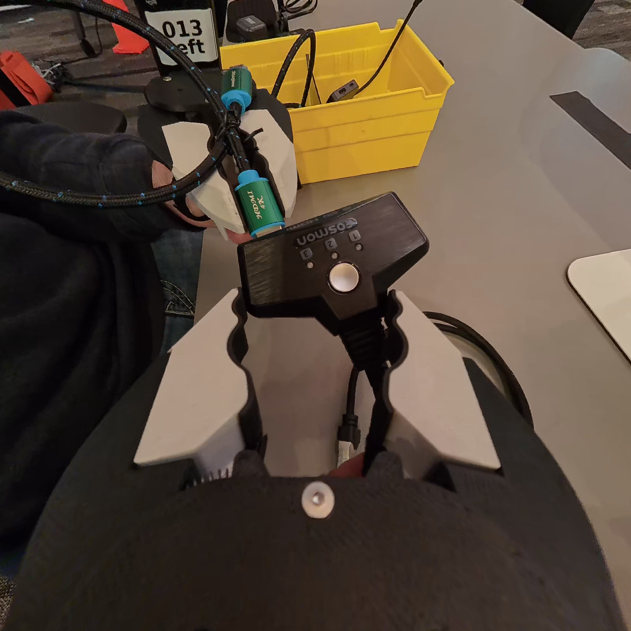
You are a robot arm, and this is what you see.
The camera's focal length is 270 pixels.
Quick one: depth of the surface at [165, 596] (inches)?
Around 1.5 in
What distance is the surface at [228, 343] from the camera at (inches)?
Around 3.7 in
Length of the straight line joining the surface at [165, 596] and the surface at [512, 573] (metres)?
Around 0.052 m
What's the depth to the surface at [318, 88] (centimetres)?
Around 44.9 cm
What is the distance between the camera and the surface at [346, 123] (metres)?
Around 0.322 m
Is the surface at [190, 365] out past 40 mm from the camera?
Yes
